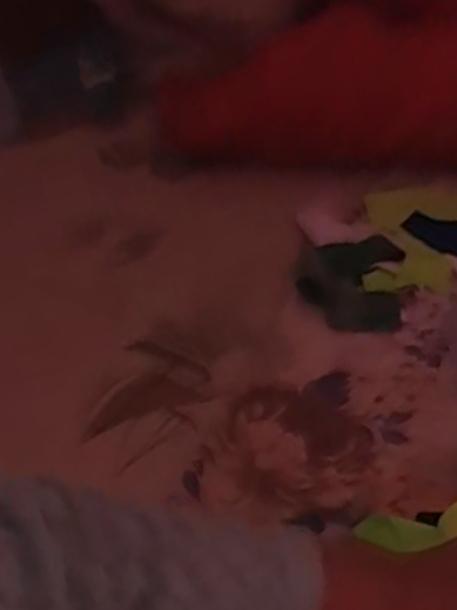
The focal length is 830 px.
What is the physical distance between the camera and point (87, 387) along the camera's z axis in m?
0.83

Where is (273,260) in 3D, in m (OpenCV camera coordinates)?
(0.051, -0.046, 0.953)

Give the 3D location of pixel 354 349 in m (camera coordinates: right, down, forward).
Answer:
(0.132, 0.049, 0.873)

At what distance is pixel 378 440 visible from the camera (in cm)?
77.8

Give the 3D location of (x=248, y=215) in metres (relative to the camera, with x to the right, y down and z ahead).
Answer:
(0.024, -0.099, 1.002)

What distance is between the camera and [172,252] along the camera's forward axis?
0.99 meters

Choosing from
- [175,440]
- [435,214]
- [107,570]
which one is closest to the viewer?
[107,570]

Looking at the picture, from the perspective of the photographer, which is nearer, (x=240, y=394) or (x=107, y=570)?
(x=107, y=570)

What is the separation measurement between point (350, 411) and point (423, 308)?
164 millimetres

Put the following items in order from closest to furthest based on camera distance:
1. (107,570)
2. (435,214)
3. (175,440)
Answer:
(107,570) < (175,440) < (435,214)

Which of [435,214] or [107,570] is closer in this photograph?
[107,570]

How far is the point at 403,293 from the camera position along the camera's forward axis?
0.92m

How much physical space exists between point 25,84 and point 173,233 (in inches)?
10.81

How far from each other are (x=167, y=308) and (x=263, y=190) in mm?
205

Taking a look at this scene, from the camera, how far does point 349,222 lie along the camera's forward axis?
101.0 centimetres

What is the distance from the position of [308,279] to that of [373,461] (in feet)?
0.82

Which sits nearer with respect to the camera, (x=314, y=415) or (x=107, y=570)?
(x=107, y=570)

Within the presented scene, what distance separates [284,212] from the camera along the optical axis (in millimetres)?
993

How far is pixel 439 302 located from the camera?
0.91 m

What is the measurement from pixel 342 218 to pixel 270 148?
0.13 meters

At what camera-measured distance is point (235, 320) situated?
893mm

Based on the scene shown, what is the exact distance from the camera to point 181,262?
97.7 centimetres

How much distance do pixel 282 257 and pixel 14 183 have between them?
352 mm
